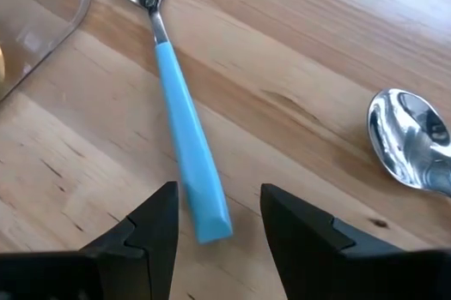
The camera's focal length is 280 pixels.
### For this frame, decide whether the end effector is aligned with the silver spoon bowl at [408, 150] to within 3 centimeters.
no

